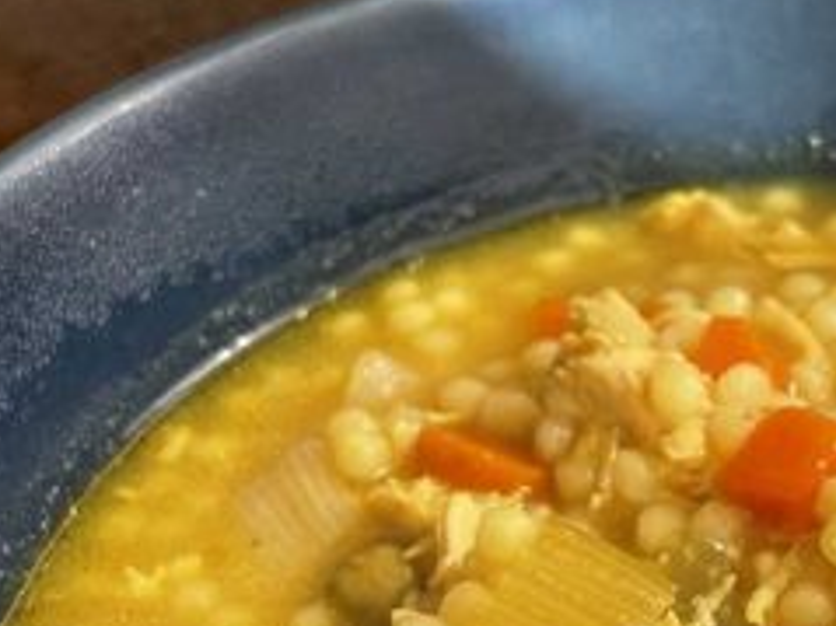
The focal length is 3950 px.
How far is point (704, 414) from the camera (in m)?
0.33
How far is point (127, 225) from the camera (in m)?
0.33
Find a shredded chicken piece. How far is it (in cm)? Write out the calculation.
Pixel: (736, 229)
Edge pixels: (652, 208), (827, 257)
Apparent size = sqrt((827 - 652)^2 + (257 - 208)^2) = 182 px
Real size: about 1.6 cm
Distance from the camera = focal length * real size / apparent size = 3950 * 1.6 / 182 = 34.7 cm
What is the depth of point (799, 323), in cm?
34.4
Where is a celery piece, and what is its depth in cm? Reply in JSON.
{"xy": [575, 617], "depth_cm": 30.9}
